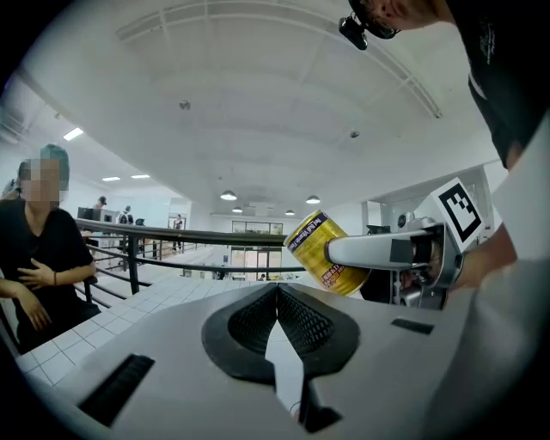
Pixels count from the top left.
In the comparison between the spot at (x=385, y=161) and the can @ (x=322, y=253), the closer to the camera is the can @ (x=322, y=253).
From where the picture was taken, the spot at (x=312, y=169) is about 4.6 m away.
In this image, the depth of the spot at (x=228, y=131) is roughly 2.9 m.
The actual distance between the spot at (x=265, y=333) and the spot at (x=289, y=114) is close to 3.5 m.
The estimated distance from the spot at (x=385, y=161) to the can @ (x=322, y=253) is 4.5 m.
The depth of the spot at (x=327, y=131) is 2.9 m.
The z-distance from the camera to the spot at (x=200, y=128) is 2.6 m.
